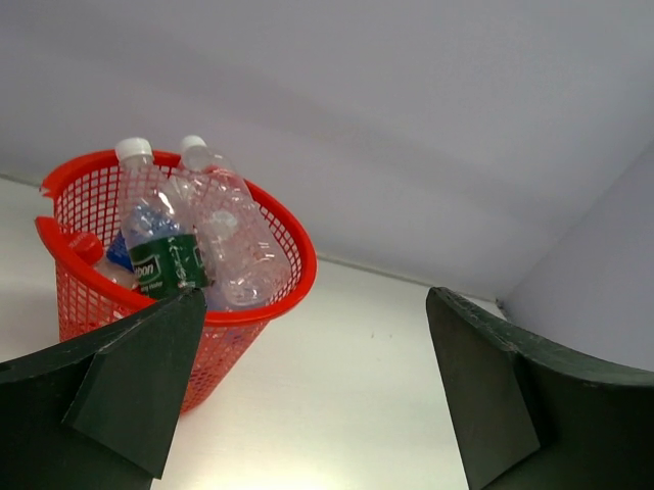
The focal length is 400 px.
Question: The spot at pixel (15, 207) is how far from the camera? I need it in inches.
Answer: 22.6 in.

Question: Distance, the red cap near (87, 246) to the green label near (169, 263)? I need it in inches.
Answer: 2.7 in

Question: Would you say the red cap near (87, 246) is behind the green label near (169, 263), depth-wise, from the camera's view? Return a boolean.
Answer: false

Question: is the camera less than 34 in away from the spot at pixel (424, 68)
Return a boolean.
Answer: true

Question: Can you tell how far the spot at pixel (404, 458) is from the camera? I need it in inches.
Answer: 21.3 in.

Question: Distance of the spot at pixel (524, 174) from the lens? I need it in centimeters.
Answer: It's roughly 84.1 cm from the lens.

